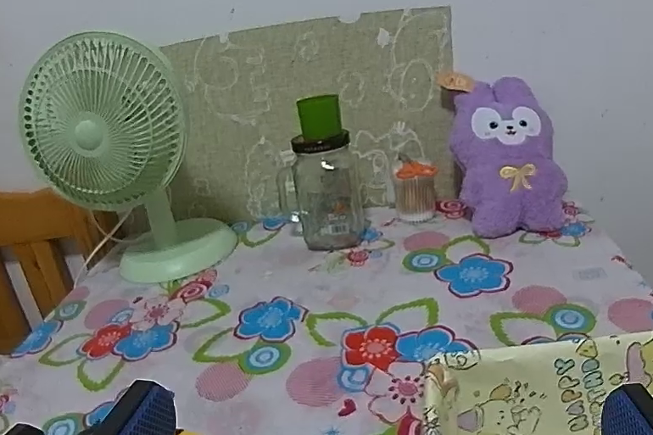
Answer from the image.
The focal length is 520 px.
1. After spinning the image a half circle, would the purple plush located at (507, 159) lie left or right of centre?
left
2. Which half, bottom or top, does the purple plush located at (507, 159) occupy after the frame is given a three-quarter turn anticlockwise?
bottom
